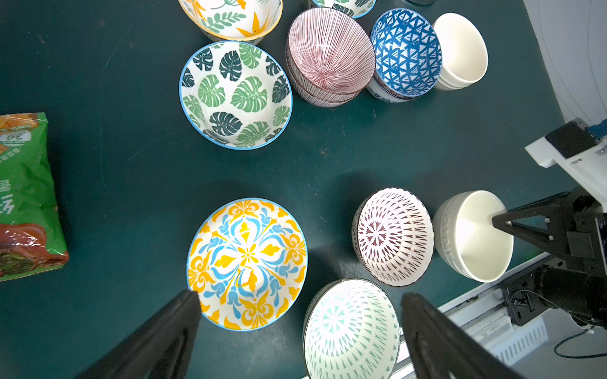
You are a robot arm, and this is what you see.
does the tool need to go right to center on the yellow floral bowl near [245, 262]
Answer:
No
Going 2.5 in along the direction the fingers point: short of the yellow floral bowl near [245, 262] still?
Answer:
Yes
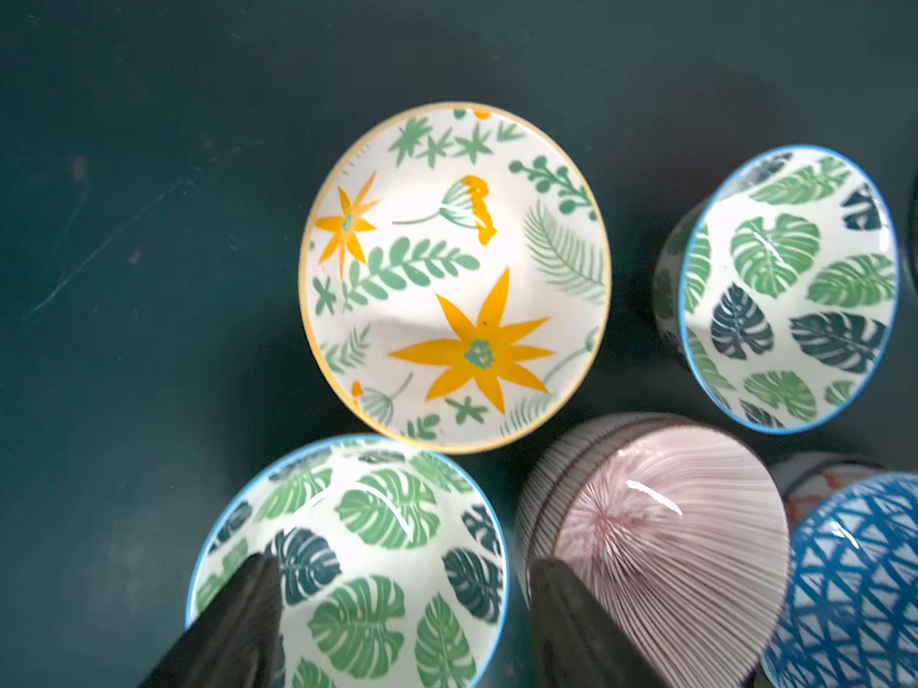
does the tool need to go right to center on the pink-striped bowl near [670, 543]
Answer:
Yes
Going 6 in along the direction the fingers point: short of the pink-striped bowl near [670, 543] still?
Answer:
No
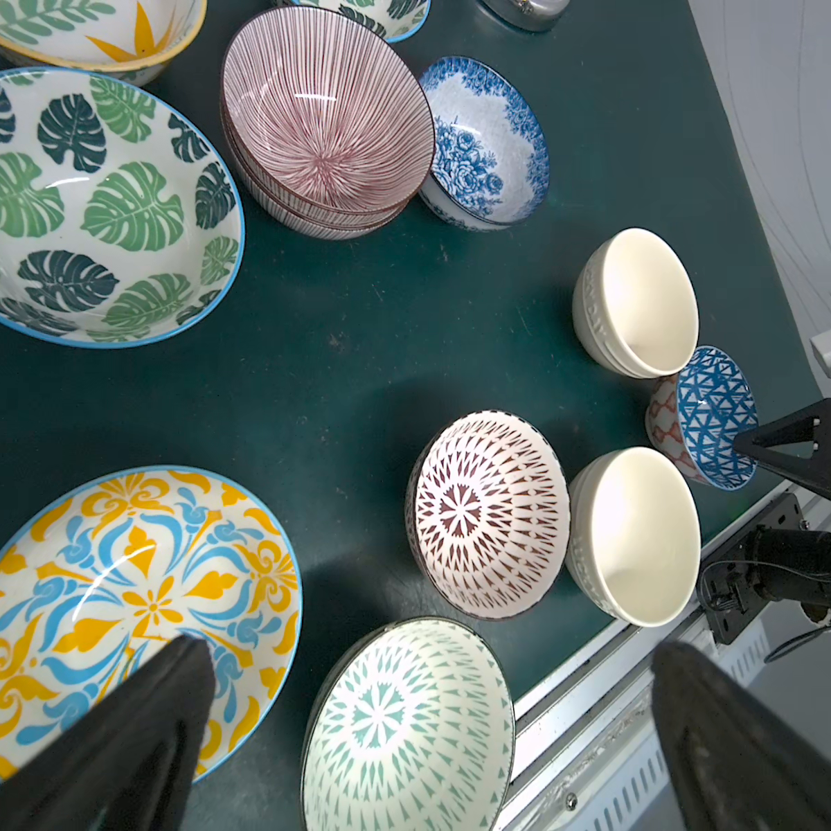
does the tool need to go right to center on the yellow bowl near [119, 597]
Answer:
No
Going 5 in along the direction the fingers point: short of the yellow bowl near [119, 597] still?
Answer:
No
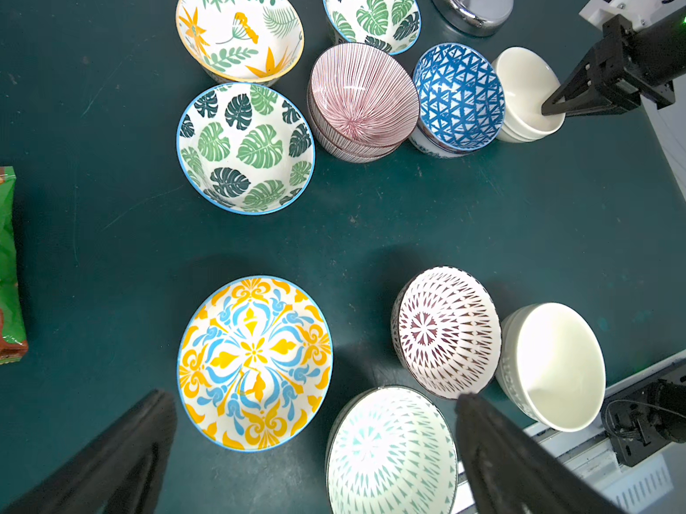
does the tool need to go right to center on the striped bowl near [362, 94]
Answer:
Yes
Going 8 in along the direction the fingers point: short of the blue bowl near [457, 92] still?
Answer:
Yes
